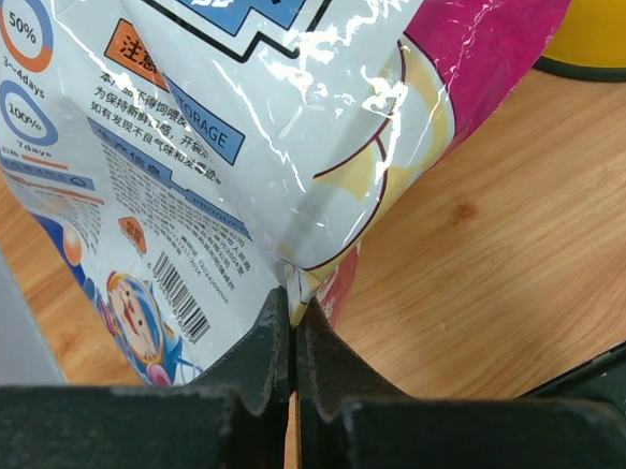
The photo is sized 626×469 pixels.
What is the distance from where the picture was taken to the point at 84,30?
13.2cm

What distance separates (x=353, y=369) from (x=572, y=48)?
0.899 feet

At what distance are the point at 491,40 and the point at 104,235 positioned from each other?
160 millimetres

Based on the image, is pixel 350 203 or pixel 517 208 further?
pixel 517 208

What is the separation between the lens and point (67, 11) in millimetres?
132

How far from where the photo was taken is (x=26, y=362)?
16.00 inches

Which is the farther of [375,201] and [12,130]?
[12,130]

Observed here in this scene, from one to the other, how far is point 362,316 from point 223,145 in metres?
0.232

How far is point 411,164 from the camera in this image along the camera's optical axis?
0.329 ft

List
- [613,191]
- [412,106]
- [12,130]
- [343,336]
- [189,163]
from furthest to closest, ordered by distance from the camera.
[343,336]
[613,191]
[12,130]
[189,163]
[412,106]

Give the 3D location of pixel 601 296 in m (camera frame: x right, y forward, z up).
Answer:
(0.173, 0.281, -0.037)

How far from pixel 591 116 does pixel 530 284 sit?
10.8 centimetres

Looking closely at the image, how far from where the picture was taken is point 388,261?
31.7 centimetres

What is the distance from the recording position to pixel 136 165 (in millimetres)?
145

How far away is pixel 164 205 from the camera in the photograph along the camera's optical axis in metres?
0.153

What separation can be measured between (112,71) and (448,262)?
23.6 cm

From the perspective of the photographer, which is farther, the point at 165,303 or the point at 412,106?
the point at 165,303

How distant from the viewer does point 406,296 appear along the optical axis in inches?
12.33

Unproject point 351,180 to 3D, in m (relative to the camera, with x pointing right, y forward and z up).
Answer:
(0.008, 0.101, 0.012)

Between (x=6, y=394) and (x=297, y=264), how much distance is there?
0.080m

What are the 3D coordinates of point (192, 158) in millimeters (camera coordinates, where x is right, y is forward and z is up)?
(-34, 131, 22)

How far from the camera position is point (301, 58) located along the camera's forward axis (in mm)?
101

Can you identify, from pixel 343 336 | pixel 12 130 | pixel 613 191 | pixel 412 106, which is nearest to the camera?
pixel 412 106
